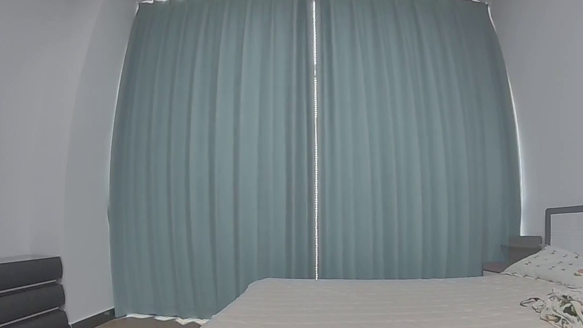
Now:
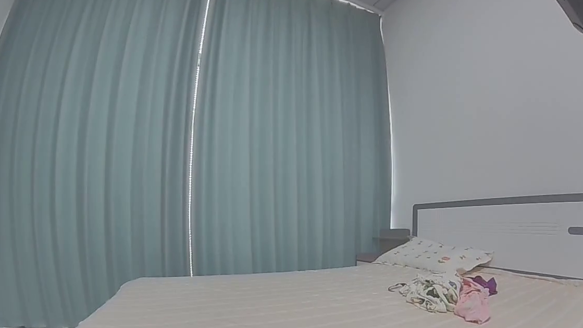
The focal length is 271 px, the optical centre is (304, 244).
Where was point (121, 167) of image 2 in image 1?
[249, 176]
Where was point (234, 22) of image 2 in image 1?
[343, 30]
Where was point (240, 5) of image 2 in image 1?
[345, 14]
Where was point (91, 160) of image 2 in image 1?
[222, 171]
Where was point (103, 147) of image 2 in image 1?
[232, 158]
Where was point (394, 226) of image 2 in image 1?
[524, 232]
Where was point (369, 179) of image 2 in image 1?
[496, 181]
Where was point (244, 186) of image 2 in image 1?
[367, 192]
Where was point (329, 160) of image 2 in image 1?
[453, 163]
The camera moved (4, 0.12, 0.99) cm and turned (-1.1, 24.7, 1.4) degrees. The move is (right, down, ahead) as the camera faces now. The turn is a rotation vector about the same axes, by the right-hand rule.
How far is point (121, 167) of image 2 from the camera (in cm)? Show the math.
Match in image 1: (249, 176)
Lens distortion: too large to triangulate
Estimated depth: about 152.6 cm
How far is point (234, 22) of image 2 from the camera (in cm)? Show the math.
Match in image 1: (343, 30)
Lens distortion: too large to triangulate
Estimated depth: about 172.3 cm
